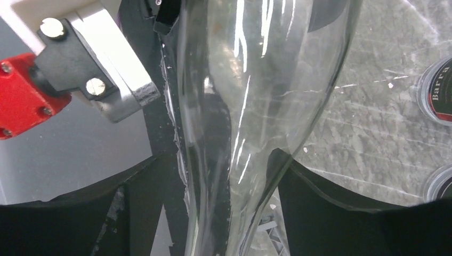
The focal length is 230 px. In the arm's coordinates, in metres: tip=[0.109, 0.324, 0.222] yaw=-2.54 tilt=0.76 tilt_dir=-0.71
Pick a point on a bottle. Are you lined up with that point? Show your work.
Bottle: at (434, 95)
Where the gripper would land if lowered vertically: (260, 119)
Gap right in the picture ≈ 0.205 m
Gap up in the picture ≈ 0.036 m
Picture right, in the arm's axes = (cos(yaw), sin(yaw)) = (cos(-2.54), sin(-2.54)) = (-0.824, -0.566)
Picture up, in the arm's axes = (-sin(yaw), cos(yaw)) = (0.566, -0.824)
Move = gap right · picture right + gap up · picture up = 0.205 · (-0.824, -0.566) + 0.036 · (0.566, -0.824) = (-0.149, -0.146) m
Goal = tip + move = (0.109, 0.324) + (-0.149, -0.146) = (-0.040, 0.178) m
Length of the move = √((-0.149)² + (-0.146)²) = 0.209 m
Lined up (within 0.02 m)? 0.209 ≥ 0.02, so no
